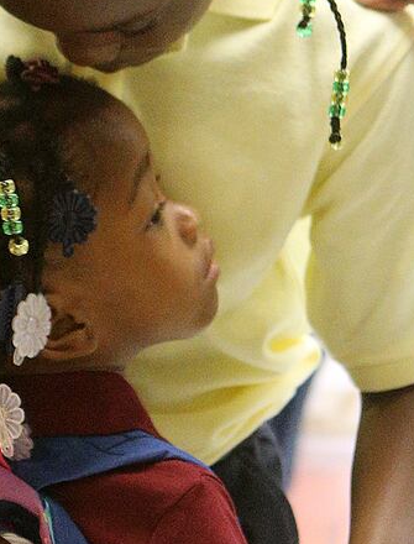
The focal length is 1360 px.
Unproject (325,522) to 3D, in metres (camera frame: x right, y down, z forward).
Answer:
(0.29, 0.62, 3.40)

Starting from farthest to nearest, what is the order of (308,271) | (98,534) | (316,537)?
(316,537), (308,271), (98,534)

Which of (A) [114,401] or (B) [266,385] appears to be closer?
(A) [114,401]

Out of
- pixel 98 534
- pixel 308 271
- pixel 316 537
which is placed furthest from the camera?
pixel 316 537

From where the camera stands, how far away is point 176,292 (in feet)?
3.39

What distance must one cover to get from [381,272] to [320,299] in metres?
0.07

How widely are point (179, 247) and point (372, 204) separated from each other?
0.52ft

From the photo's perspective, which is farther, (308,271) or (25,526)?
(308,271)

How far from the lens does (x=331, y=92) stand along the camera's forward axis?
1060 millimetres

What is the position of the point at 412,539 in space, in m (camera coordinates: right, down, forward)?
(0.15, 0.20, 1.04)

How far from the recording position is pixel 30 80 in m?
1.01

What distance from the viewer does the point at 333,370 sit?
380 centimetres

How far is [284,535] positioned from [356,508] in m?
0.16

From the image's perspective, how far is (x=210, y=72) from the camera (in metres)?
1.06

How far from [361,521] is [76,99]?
1.26ft

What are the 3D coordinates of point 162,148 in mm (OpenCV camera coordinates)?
(-35, -98, 1079)

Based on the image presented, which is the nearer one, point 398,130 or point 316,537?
point 398,130

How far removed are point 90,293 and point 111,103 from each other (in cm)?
14

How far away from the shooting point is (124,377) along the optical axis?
1.07 metres

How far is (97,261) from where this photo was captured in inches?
40.0

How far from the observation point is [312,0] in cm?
101

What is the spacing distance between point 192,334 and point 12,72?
0.82 feet

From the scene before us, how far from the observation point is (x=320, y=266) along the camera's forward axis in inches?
44.3
